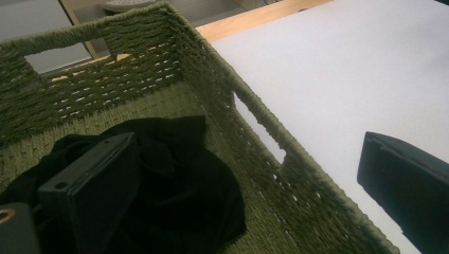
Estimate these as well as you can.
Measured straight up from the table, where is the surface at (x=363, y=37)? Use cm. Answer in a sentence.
Measured up from the table, the surface at (x=363, y=37) is at 0.0cm.
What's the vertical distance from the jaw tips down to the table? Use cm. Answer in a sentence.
The fingertips are 15.0cm off the table.
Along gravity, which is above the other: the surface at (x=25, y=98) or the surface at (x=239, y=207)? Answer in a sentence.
Of the surface at (x=25, y=98) and the surface at (x=239, y=207), the surface at (x=25, y=98) is higher.
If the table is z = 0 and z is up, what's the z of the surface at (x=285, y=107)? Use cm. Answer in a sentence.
Measured up from the table, the surface at (x=285, y=107) is at 0.0cm.
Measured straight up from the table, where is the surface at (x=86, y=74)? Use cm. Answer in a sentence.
Measured up from the table, the surface at (x=86, y=74) is at 6.4cm.
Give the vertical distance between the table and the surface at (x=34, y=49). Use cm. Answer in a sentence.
Relative to the table, the height of the surface at (x=34, y=49) is 11.0cm.
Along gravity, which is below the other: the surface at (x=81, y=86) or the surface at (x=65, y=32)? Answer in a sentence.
The one that's lower is the surface at (x=81, y=86).
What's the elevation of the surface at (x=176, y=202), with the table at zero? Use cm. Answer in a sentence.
The surface at (x=176, y=202) is 5.4cm above the table.
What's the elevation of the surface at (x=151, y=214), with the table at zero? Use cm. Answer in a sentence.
Measured up from the table, the surface at (x=151, y=214) is at 4.6cm.
